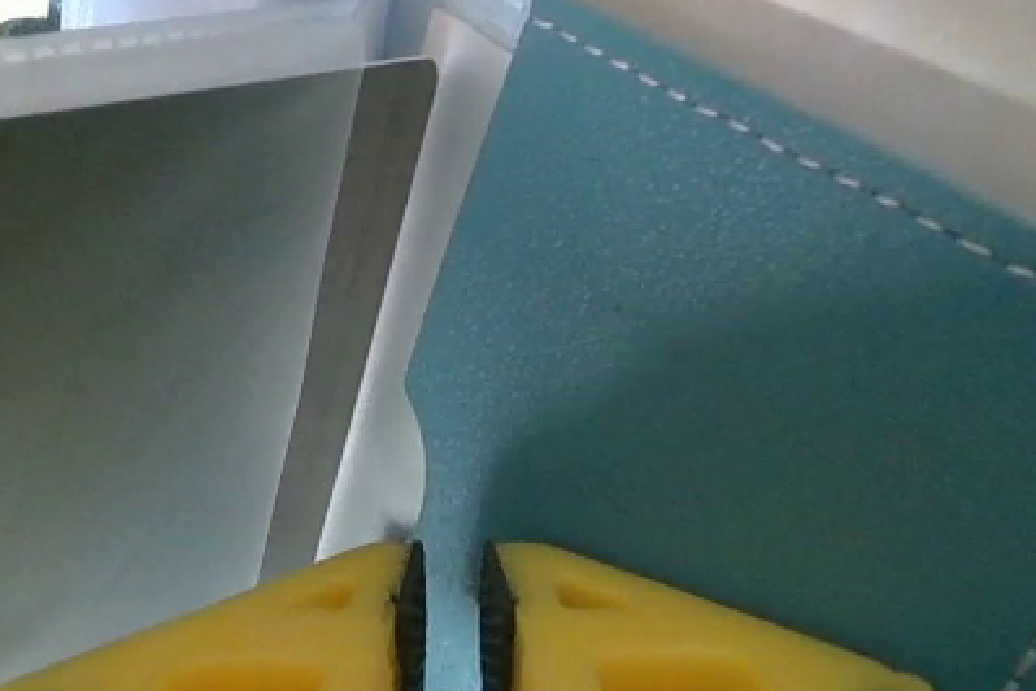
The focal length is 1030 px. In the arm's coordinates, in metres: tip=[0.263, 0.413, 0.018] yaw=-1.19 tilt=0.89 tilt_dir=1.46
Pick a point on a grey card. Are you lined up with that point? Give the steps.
Grey card: at (118, 351)
Going straight down, the gripper lands at: (495, 578)
Gap right in the image ≈ -0.015 m
Gap up in the image ≈ 0.023 m
Image right, in the arm's axes = (cos(yaw), sin(yaw)) = (cos(-1.19), sin(-1.19)) = (0.372, -0.928)
Image up, in the arm's axes = (-sin(yaw), cos(yaw)) = (0.928, 0.372)
Move = gap right * image right + gap up * image up = -0.015 * (0.372, -0.928) + 0.023 * (0.928, 0.372) = (0.016, 0.022) m
Target = tip + move = (0.263, 0.413) + (0.016, 0.022) = (0.279, 0.435) m
Length of the move = sqrt(0.016^2 + 0.022^2) = 0.027 m
Lined up (within 0.02 m)? 0.027 >= 0.02, so no
